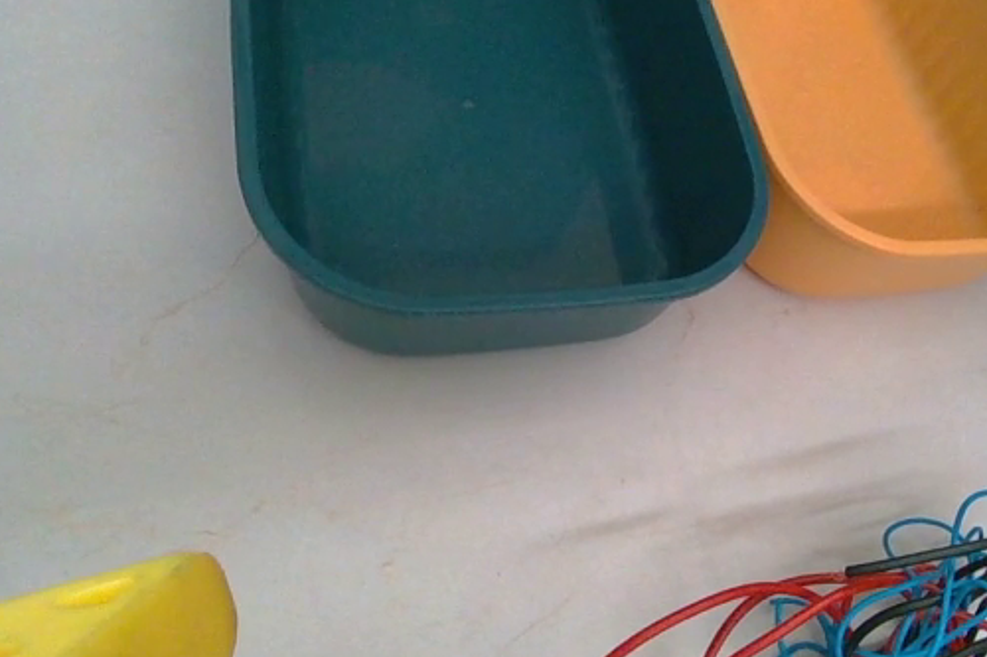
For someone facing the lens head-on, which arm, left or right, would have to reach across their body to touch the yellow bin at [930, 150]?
right
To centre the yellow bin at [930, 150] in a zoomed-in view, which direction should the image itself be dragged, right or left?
left
